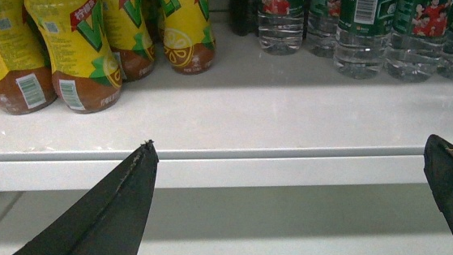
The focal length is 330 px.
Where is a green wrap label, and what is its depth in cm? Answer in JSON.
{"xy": [368, 10], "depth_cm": 36.2}
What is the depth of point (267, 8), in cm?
43.6
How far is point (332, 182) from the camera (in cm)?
30.9
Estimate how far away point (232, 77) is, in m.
0.416
